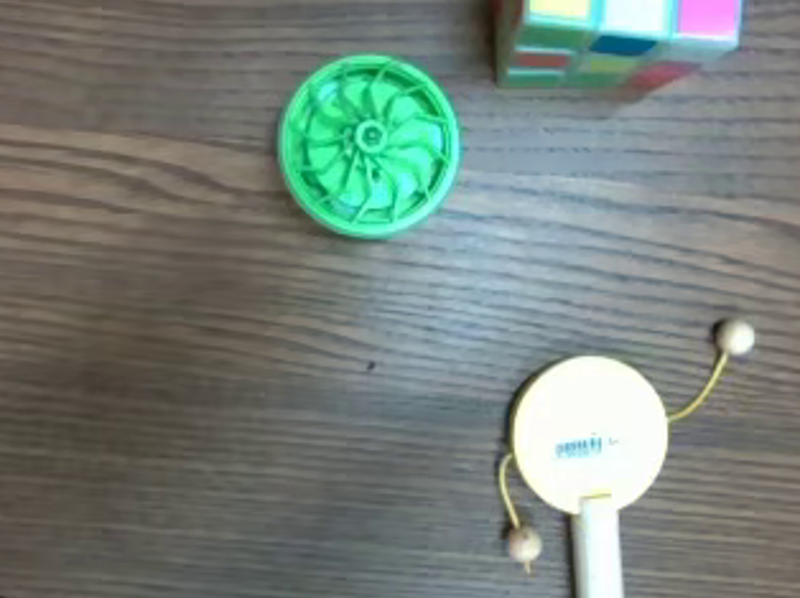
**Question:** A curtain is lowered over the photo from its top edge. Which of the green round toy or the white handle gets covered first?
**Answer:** The green round toy.

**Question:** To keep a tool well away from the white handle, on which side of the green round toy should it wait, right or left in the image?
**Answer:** Left.

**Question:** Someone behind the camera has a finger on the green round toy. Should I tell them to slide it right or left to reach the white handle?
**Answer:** Right.

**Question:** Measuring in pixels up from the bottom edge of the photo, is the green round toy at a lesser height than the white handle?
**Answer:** No.

